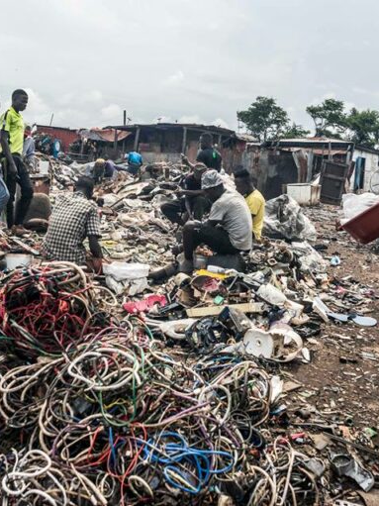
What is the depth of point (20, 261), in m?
5.344
